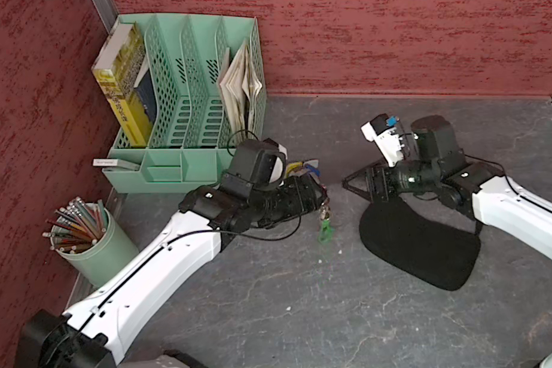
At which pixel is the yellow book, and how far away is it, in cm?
(118, 65), 92.9 cm
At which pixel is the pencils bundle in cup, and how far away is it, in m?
(75, 225), 0.825 m
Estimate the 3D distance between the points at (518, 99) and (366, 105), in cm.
43.4
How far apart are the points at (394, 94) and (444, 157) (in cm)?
61.4
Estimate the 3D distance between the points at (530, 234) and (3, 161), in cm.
82.9
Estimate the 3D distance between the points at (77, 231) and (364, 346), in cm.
59.2
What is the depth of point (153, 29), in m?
1.02
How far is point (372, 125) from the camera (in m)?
0.77
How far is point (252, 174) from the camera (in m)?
0.62
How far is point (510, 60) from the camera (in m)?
1.17
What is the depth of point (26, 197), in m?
0.78
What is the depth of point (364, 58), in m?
1.17
